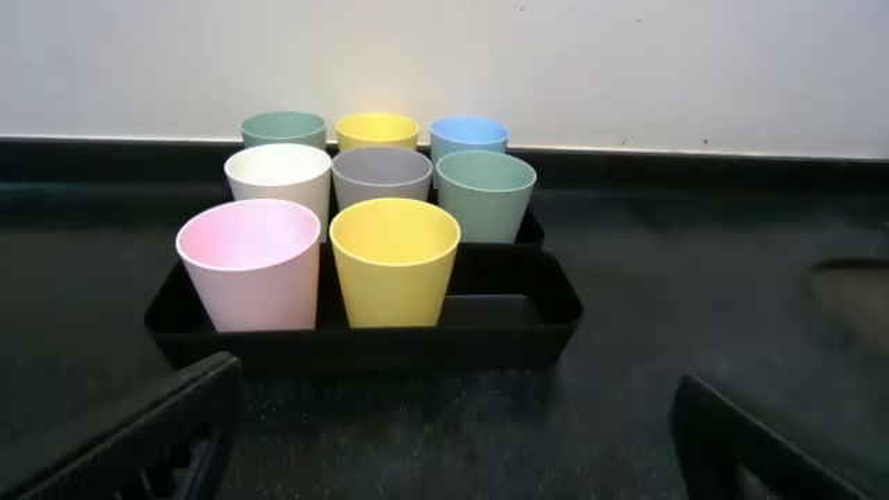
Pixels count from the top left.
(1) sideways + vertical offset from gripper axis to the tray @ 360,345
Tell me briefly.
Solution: Shift 5.2 cm left and 9.1 cm down.
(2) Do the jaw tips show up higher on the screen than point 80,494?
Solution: Yes.
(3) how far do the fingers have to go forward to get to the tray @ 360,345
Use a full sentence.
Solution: The approach-axis offset between the TCP and the tray @ 360,345 is 13.6 cm.
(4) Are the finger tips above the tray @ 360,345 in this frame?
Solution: No.
